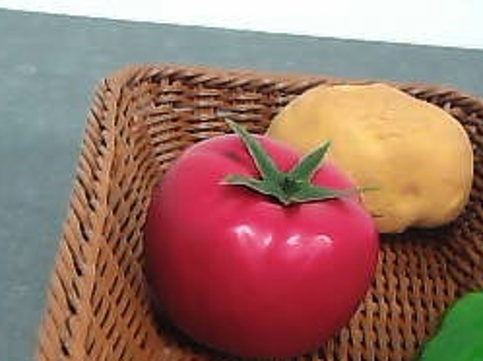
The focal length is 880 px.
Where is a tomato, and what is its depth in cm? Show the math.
Position in the image: (258, 231)
Opposite edges: (148, 217), (371, 275)
Apparent span = √((371 − 148)² + (275 − 217)²) = 230 px
Actual span ≈ 8.0 cm
Distance from the camera = focal length × actual span ÷ apparent span = 880 × 8.0 ÷ 230 = 30.6 cm
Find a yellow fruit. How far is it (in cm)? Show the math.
Position in the image: (406, 150)
Opposite edges: (318, 88), (458, 211)
Apparent span = √((458 − 318)² + (211 − 88)²) = 186 px
Actual span ≈ 8.2 cm
Distance from the camera = focal length × actual span ÷ apparent span = 880 × 8.2 ÷ 186 = 38.8 cm
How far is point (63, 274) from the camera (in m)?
0.273
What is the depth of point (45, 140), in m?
0.506
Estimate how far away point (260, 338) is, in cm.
30.7
